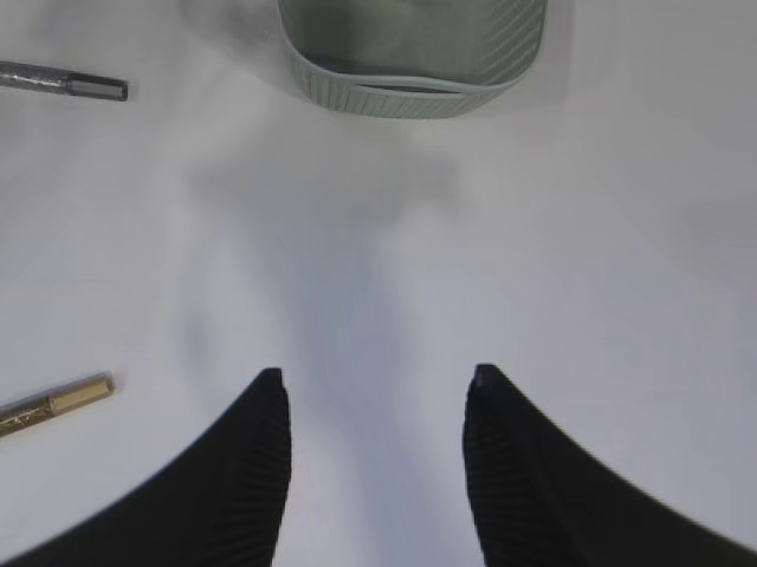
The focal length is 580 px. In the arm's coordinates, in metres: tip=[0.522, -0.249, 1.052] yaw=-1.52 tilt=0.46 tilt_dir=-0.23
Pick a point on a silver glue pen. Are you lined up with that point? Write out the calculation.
Silver glue pen: at (64, 82)
Spot straight below the gripper: (312, 305)
Error right in the image ≈ -0.151 m
Error up in the image ≈ 0.140 m
Image right, in the arm's axes = (cos(yaw), sin(yaw)) = (cos(-1.52), sin(-1.52)) = (0.051, -0.999)
Image up, in the arm's axes = (-sin(yaw), cos(yaw)) = (0.999, 0.051)
Move = error right · image right + error up · image up = -0.151 · (0.051, -0.999) + 0.140 · (0.999, 0.051) = (0.132, 0.158) m
Target = tip + move = (0.522, -0.249) + (0.132, 0.158) = (0.654, -0.091) m
Distance to move = √(0.132² + 0.158²) = 0.206 m
Lined up (within 0.02 m)? 0.206 ≥ 0.02, so no
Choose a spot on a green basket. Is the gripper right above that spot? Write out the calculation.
Green basket: at (407, 93)
Spot straight below the gripper: (312, 305)
Error right in the image ≈ 0.049 m
Error up in the image ≈ 0.121 m
Image right, in the arm's axes = (cos(yaw), sin(yaw)) = (cos(-1.52), sin(-1.52)) = (0.051, -0.999)
Image up, in the arm's axes = (-sin(yaw), cos(yaw)) = (0.999, 0.051)
Move = error right · image right + error up · image up = 0.049 · (0.051, -0.999) + 0.121 · (0.999, 0.051) = (0.123, -0.043) m
Target = tip + move = (0.522, -0.249) + (0.123, -0.043) = (0.645, -0.292) m
Distance to move = √(0.123² + (-0.043)²) = 0.130 m
Lined up (within 0.02 m)? 0.130 ≥ 0.02, so no
